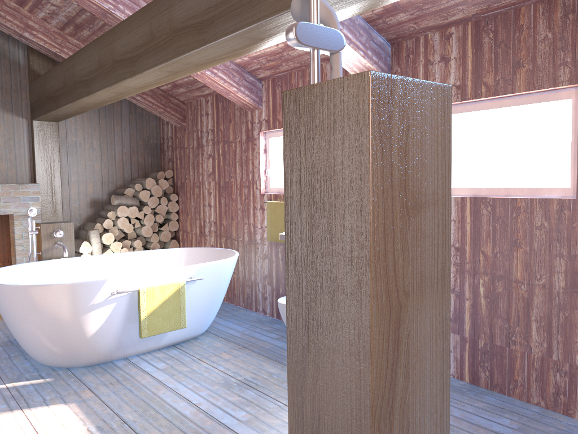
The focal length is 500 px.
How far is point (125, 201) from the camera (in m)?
5.752
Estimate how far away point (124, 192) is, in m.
5.949
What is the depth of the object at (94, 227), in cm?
573.5
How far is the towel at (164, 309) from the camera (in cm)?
361.4
